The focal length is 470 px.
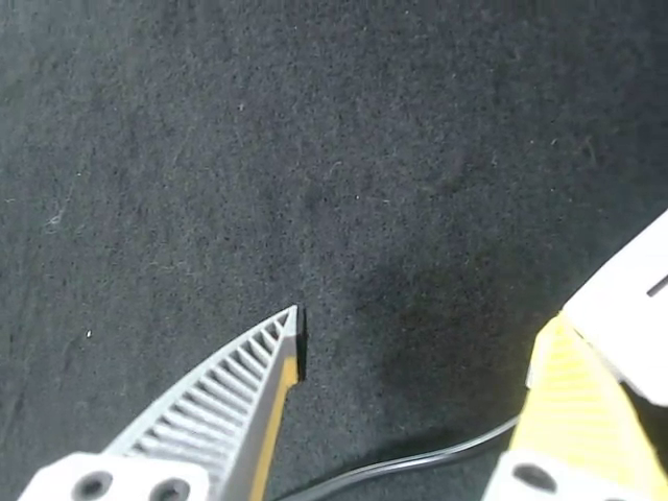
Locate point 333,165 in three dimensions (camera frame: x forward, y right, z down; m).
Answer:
(0.155, 0.003, -0.026)

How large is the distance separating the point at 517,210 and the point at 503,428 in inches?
2.35

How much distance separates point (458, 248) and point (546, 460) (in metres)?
0.073

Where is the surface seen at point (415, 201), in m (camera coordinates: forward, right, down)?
(0.144, 0.028, -0.013)

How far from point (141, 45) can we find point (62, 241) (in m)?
0.086

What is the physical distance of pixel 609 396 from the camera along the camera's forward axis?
0.091m

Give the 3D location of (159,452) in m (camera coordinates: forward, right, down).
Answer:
(0.082, -0.028, 0.035)

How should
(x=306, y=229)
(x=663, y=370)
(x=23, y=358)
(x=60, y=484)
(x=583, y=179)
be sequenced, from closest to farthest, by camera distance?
(x=60, y=484) → (x=663, y=370) → (x=583, y=179) → (x=306, y=229) → (x=23, y=358)

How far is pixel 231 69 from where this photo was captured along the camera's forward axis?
17.3 cm

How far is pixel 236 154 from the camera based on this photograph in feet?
0.554

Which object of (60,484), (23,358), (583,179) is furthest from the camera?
(23,358)

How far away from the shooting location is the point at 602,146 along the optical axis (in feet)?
0.418

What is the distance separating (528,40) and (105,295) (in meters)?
0.170

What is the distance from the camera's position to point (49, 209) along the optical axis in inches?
7.86

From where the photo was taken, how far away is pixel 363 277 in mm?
148

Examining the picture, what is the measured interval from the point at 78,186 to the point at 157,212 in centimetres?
4.2

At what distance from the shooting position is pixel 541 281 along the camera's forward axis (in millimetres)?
129

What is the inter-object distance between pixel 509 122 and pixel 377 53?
4.8 cm

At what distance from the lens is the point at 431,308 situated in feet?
0.457

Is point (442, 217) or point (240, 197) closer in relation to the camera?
point (442, 217)

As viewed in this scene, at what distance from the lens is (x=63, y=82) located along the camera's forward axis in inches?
8.03

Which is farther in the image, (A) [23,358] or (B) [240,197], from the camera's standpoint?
(A) [23,358]

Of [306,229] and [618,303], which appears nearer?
[618,303]
